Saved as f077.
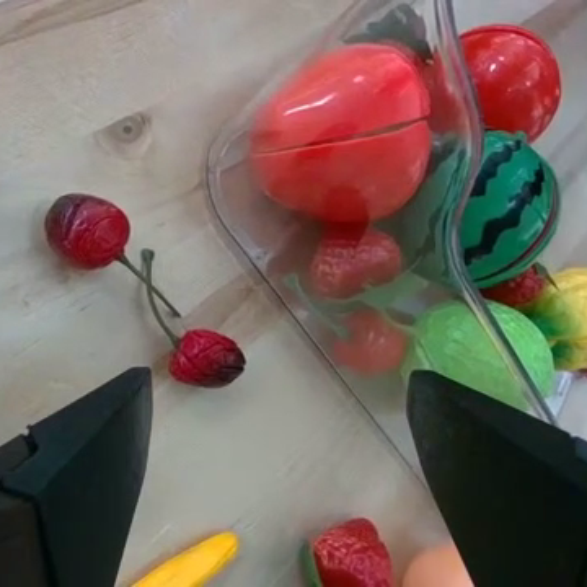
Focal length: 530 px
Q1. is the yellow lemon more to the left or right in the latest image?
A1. right

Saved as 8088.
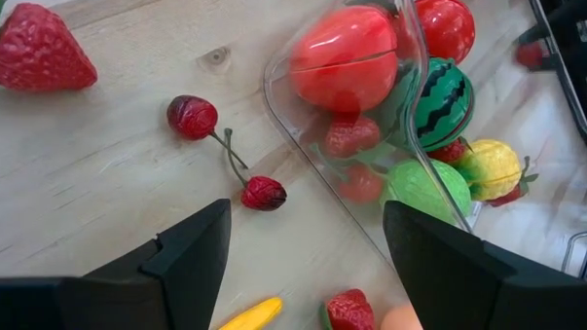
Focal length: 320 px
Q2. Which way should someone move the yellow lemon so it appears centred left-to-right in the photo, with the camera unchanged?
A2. left

